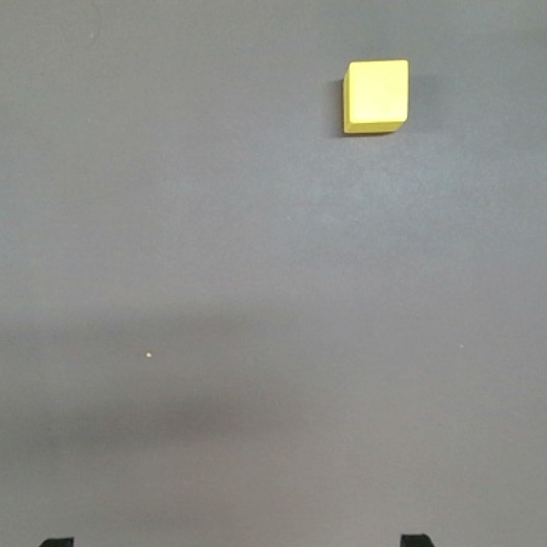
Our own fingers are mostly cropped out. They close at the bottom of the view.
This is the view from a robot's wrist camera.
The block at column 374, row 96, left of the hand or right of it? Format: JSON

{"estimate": "right"}

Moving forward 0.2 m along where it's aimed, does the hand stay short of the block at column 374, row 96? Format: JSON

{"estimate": true}

